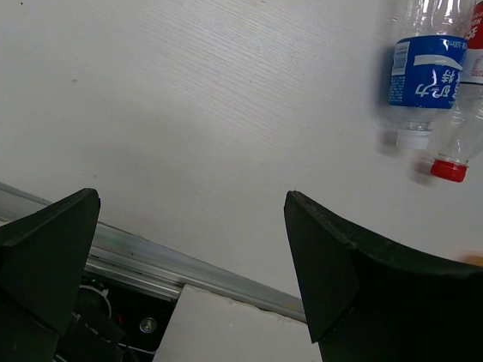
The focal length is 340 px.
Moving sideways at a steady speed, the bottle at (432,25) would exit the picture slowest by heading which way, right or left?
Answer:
Left.
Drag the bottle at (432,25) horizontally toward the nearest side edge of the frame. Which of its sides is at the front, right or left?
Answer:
Right.
